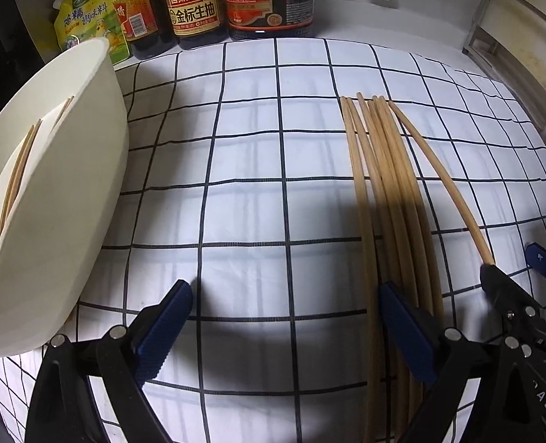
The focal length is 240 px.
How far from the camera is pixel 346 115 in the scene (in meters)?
0.160

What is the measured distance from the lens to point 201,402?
0.310ft

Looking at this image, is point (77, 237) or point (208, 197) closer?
point (77, 237)

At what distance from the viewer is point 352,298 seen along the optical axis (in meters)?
0.114

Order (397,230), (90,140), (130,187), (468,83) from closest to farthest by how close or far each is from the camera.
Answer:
(90,140)
(397,230)
(130,187)
(468,83)

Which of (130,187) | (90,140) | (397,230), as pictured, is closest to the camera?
(90,140)

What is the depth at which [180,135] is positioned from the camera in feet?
0.534

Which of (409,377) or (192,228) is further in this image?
(192,228)

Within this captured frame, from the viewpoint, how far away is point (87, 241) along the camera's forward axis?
0.104m

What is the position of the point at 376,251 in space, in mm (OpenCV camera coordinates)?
(56, 16, 123)

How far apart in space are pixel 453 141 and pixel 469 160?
2.1 centimetres

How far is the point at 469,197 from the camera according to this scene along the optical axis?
0.133 metres

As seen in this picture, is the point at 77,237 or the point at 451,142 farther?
the point at 451,142

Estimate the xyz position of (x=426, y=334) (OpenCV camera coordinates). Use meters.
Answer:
(0.053, 0.040, 0.066)

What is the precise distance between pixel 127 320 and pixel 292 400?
3.89 inches

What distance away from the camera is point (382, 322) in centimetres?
10.7

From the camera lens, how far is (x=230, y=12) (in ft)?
0.603

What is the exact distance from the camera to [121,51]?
0.231 meters

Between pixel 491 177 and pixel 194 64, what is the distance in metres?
0.281

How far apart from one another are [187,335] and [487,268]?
17.9cm

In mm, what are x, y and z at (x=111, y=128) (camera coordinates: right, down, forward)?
(-97, -54, 112)

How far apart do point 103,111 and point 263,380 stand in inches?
6.44

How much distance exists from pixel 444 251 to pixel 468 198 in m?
0.052
